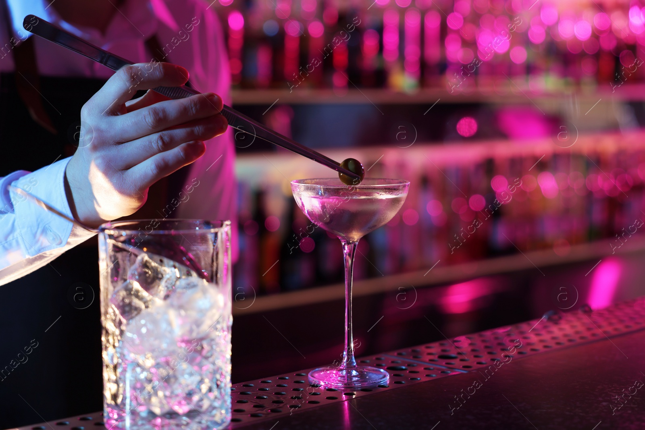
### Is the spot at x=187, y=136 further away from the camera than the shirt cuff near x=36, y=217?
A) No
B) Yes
A

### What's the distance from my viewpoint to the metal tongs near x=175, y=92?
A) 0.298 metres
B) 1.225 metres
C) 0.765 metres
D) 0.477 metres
C

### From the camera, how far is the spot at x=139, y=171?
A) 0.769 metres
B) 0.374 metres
A

